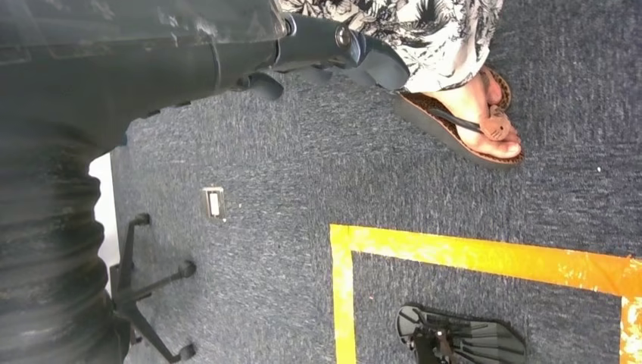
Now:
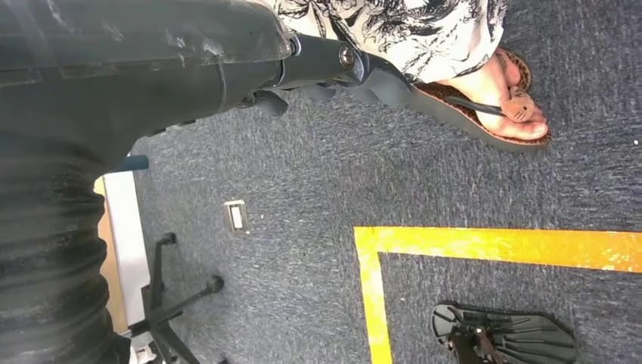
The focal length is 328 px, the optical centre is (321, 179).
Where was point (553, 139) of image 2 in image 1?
[526, 159]
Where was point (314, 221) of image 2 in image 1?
[291, 215]
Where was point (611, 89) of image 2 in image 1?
[582, 117]
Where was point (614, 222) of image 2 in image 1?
[572, 241]
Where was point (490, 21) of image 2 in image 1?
[477, 41]
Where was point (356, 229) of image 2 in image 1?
[332, 226]
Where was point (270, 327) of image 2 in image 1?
[239, 315]
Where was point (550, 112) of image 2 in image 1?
[525, 132]
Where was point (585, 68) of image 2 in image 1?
[561, 94]
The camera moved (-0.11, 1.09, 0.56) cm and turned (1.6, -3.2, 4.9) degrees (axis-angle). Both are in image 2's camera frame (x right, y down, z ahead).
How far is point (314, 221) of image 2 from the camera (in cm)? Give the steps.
Match in image 1: (291, 215)
Lens distortion: small
With the camera's turn undone = (291, 215) rotated by (-1.6, 3.2, -4.9) degrees = (313, 226)
Shift in y = 226 - 221 = 5 px, too small to triangulate
Estimated depth ≈ 67.8 cm
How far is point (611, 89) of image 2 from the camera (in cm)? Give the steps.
Match in image 1: (582, 117)
Lens distortion: small
With the camera's turn undone = (582, 117) rotated by (-1.6, 3.2, -4.9) degrees = (605, 100)
Shift in y = 100 - 89 = 11 px
Pixels from centre = 100 - 179 = -79 px
Depth = (focal length × move down - pixels from centre × move ahead) / shift = (328 × 1.09 - (-79) × 0.56) / 11 = (357.52 - (-44.24)) / 11 = 401.76 / 11 = 36.5 cm
